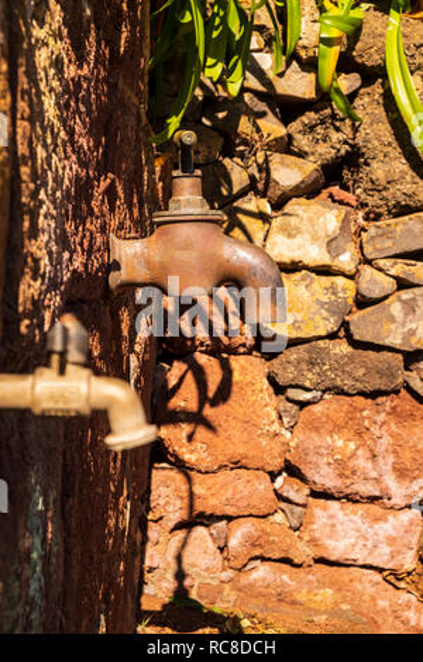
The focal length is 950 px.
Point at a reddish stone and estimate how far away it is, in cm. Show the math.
Pixel: (209, 495)
Edge pixels: (150, 497), (274, 493)
Size in the image = sqrt((274 - 150)**2 + (497 - 493)**2) = 124 px
Real size ~ 11.6 cm
Distance from the camera = focal length * real size / size in the image = 950 * 11.6 / 124 = 88.9 cm
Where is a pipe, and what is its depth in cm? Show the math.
Pixel: (195, 250)
Edge pixels: (112, 235), (277, 299)
Size in the image = sqrt((277 - 112)**2 + (299 - 235)**2) = 177 px
Real size ~ 11.9 cm
Distance from the camera = focal length * real size / size in the image = 950 * 11.9 / 177 = 63.9 cm
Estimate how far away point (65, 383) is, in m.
0.515
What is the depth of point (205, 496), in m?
0.889
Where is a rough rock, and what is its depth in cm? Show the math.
Pixel: (337, 368)
Edge pixels: (270, 364), (402, 372)
Size in the image = sqrt((402 - 270)**2 + (372 - 364)**2) = 132 px
Real size ~ 12.5 cm
Distance from the camera = focal length * real size / size in the image = 950 * 12.5 / 132 = 90.0 cm
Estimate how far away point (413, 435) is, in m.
0.895
